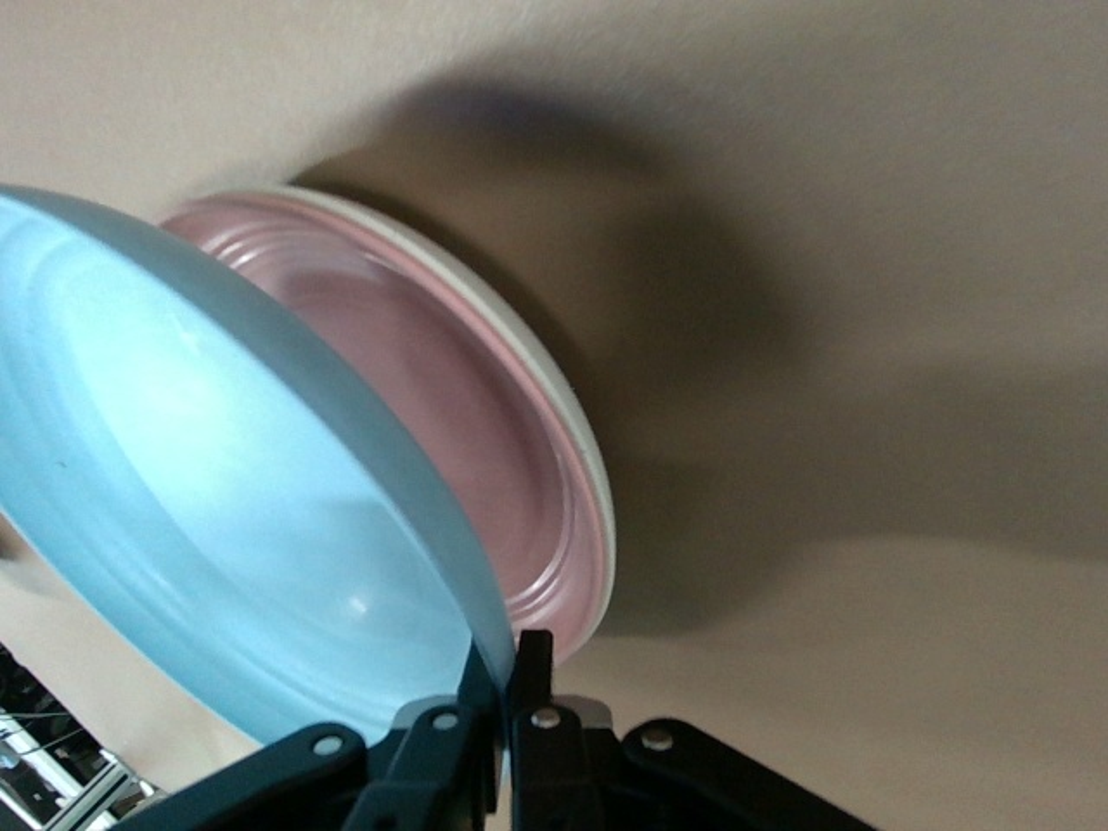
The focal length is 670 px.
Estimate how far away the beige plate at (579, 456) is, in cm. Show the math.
Actual size ≈ 13.7 cm
Edge pixels: (270, 190), (613, 583)
Size in the image = sqrt((613 - 270)^2 + (583 - 190)^2) = 522 px
Distance from the camera = focal length * actual size / size in the image = 670 * 13.7 / 522 = 17.6 cm
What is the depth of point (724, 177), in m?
0.154
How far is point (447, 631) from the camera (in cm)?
19.4
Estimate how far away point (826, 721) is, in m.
0.236
